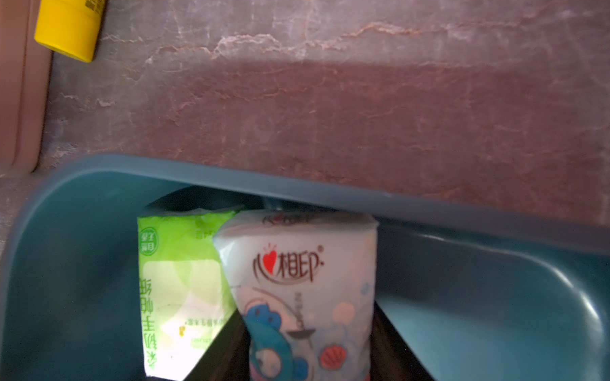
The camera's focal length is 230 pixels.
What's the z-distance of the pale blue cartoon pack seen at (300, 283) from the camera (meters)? Approximately 0.069 meters.
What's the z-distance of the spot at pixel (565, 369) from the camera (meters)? Approximately 0.101 meters.
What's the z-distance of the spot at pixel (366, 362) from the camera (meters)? Approximately 0.073 meters.
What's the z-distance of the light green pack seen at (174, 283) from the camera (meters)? Approximately 0.104 meters.
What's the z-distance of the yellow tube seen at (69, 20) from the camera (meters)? Approximately 0.131 meters.
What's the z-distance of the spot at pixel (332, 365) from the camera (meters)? Approximately 0.069 meters.
